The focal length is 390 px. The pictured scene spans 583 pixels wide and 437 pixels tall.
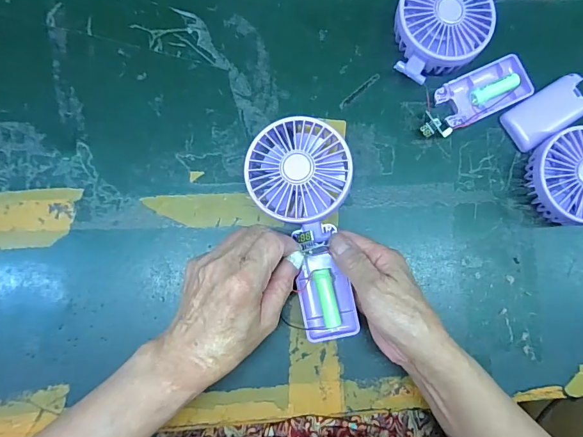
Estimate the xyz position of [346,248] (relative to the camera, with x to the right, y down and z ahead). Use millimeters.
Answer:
(46, 24, 309)

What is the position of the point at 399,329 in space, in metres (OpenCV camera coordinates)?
(0.078, 0.080, 0.269)

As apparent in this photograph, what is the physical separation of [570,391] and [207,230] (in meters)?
0.364

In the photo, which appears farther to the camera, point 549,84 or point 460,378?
point 549,84

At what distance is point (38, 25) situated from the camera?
39.3cm

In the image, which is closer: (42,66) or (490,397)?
(490,397)

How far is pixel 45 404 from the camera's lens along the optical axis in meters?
0.354

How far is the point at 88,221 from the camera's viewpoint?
37.0 centimetres

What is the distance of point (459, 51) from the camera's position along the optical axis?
32.8 cm

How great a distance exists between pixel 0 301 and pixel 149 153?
172 millimetres

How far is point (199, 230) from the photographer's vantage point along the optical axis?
1.195 feet

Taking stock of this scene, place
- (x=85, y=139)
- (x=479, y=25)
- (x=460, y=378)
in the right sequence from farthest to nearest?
(x=85, y=139) > (x=479, y=25) > (x=460, y=378)

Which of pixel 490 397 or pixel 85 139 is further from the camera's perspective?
pixel 85 139

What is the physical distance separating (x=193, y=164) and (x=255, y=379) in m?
0.198

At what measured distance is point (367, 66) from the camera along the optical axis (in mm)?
373

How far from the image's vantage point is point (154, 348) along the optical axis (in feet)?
0.947

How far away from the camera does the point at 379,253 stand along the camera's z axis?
30.3cm

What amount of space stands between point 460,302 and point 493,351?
0.053 metres

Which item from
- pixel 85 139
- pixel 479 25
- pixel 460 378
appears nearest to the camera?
pixel 460 378

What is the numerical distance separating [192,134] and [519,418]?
0.362 m

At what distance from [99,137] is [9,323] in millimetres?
173

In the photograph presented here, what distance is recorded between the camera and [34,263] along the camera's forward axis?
37.0cm

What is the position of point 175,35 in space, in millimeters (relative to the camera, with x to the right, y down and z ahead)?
(-104, -170, 386)
